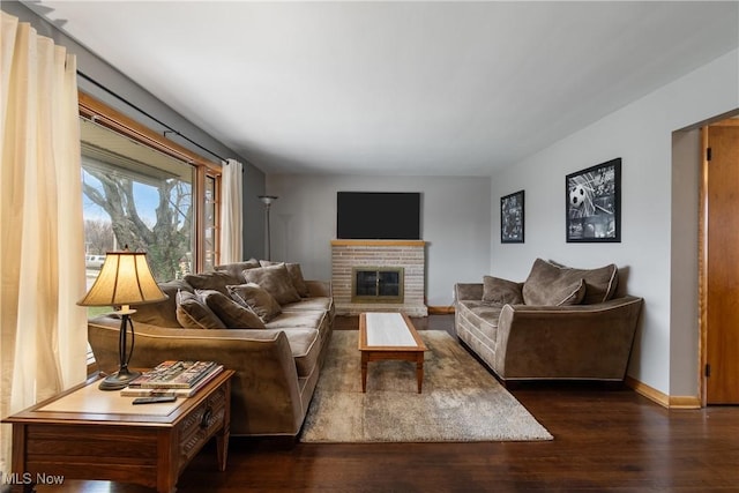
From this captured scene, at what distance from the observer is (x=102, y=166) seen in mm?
2436

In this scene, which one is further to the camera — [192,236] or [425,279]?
[425,279]

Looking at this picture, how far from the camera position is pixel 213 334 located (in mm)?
1766

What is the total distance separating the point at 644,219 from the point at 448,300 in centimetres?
352

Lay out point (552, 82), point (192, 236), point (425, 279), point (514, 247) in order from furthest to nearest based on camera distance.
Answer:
point (425, 279) → point (514, 247) → point (192, 236) → point (552, 82)

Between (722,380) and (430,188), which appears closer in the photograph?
(722,380)

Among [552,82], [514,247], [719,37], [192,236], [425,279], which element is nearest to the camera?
[719,37]

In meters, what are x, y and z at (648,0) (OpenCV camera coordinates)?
(1.32, -1.16, 1.57)

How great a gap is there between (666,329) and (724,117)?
1.46 meters

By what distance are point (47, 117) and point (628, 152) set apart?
392 centimetres

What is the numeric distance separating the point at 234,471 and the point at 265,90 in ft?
8.20

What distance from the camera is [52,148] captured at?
166cm

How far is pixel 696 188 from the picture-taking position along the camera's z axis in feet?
7.93

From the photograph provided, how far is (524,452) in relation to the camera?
1.88 m

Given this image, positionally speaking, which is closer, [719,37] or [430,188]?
[719,37]

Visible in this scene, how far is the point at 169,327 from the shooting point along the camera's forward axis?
1960 millimetres

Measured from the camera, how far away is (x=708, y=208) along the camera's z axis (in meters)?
2.41

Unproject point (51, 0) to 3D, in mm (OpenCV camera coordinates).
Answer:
(-1558, -1205, 1635)

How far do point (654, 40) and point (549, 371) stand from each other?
2.32 metres

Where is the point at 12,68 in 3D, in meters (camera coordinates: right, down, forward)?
(-1.61, -0.80, 1.50)

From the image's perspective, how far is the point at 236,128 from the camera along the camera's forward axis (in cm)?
346

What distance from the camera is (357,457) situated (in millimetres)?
1816

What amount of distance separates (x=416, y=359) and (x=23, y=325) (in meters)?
2.23
